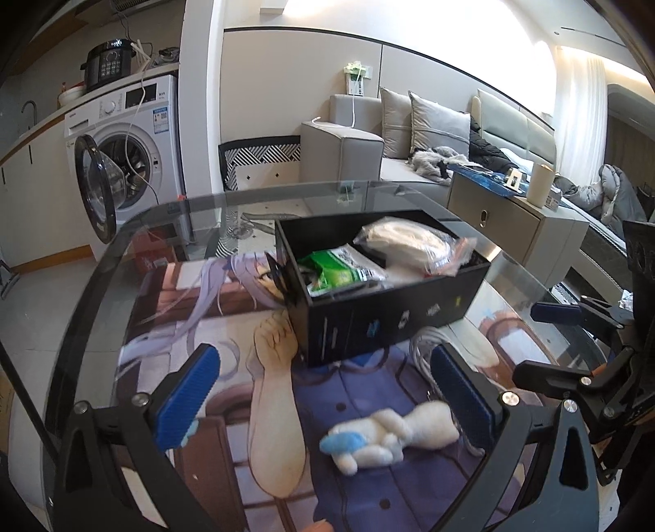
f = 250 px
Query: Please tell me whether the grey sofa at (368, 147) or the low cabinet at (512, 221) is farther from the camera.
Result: grey sofa
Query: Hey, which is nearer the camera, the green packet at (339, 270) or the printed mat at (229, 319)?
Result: green packet
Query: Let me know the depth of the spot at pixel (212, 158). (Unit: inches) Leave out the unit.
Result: 41.4
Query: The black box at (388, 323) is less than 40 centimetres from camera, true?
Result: Yes
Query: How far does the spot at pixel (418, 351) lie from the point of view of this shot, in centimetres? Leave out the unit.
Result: 20.9
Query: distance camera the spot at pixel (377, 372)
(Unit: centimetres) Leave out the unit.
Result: 19.2
